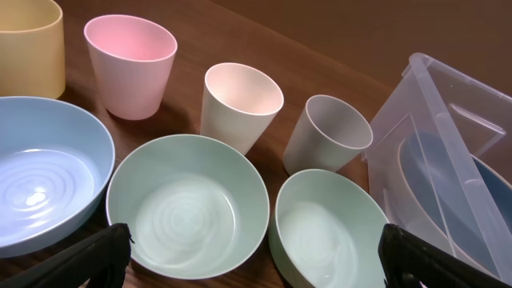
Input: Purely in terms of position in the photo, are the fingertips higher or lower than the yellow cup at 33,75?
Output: Lower
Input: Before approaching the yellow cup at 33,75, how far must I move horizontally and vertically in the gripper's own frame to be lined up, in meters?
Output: 0.19m left, then 0.03m up
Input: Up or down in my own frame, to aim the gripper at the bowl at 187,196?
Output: Down
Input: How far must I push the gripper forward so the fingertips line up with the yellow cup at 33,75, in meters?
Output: Approximately 0.15m
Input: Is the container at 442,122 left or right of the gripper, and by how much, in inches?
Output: 6in right
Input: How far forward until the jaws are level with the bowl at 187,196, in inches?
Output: Approximately 5in
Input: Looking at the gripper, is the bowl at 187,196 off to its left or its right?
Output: Left
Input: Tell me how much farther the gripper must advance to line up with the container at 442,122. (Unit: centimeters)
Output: Approximately 14cm
